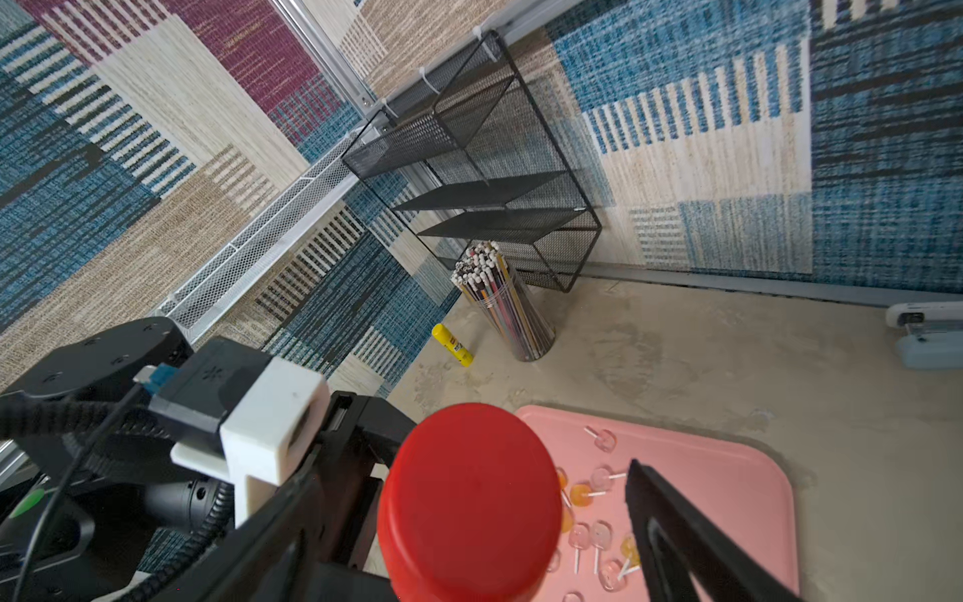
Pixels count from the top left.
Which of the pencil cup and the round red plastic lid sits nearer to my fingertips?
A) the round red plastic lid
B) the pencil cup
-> A
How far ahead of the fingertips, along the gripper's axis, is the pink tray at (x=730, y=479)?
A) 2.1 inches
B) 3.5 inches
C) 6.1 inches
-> C
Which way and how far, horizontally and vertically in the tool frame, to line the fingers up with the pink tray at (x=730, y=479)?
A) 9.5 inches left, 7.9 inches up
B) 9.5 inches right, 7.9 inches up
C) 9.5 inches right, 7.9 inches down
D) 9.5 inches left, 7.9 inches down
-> C
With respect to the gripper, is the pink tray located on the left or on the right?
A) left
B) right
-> B
